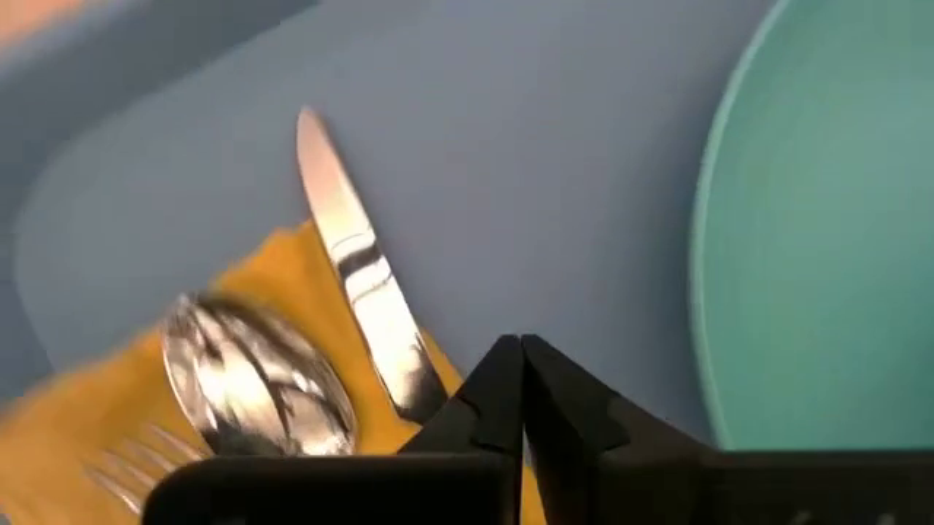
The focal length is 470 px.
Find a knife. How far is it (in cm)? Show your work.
Position in the image: (358, 270)
Opposite edges: (340, 276), (386, 256)
Apparent span = √((386 - 340)² + (276 - 256)²) = 50 px
Physical span ≈ 1.5 cm
Distance from the camera = focal length × physical span / apparent span = 470 × 1.5 / 50 = 14.1 cm
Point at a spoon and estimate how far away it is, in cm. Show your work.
Position in the image: (263, 387)
Opposite edges: (167, 374), (336, 374)
Apparent span = 336 - 167 = 169 px
Physical span ≈ 4.7 cm
Distance from the camera = focal length × physical span / apparent span = 470 × 4.7 / 169 = 13.1 cm
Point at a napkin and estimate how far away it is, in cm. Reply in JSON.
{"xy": [278, 285], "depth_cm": 14.1}
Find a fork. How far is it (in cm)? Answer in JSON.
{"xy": [126, 474], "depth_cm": 13.5}
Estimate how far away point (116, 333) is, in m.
0.140
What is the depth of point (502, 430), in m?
0.064
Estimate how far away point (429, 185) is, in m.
0.143
